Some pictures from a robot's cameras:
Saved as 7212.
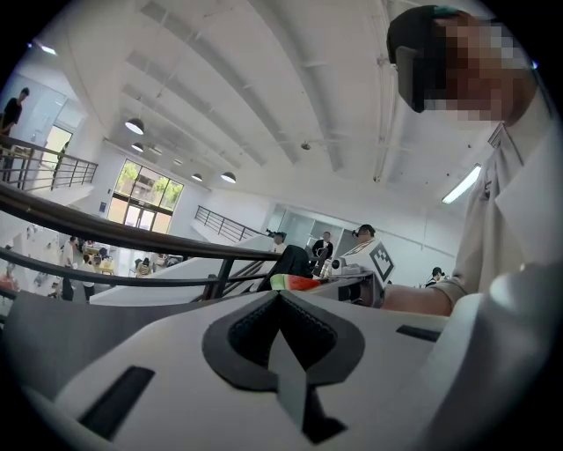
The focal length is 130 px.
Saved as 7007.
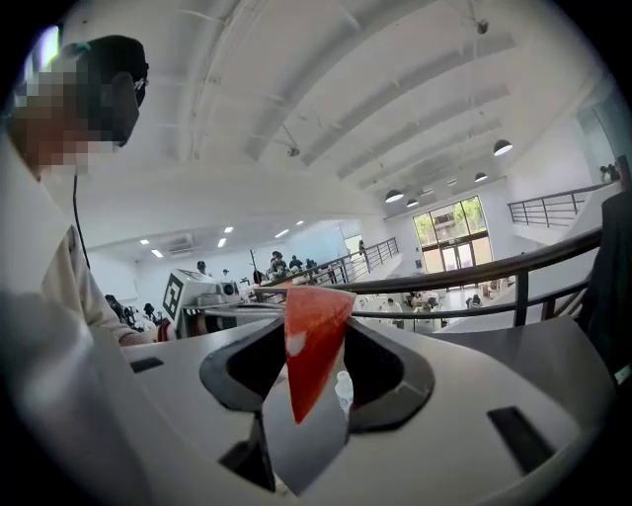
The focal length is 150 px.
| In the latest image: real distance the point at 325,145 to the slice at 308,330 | 3.41 m. |
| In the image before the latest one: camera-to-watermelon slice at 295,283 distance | 0.16 m. |
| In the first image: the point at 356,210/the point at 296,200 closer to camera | The point at 356,210. |
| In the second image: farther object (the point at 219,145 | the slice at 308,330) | The point at 219,145. |
